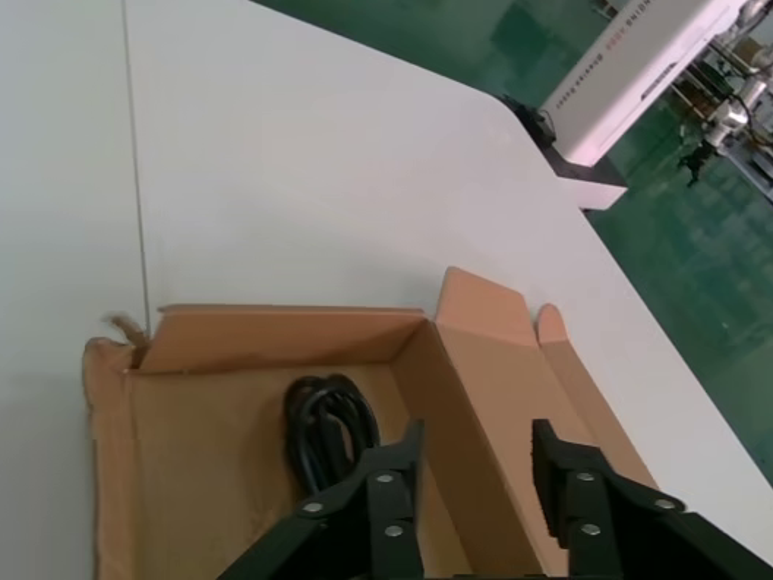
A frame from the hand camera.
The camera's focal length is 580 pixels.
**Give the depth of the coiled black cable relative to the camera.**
12.5 in

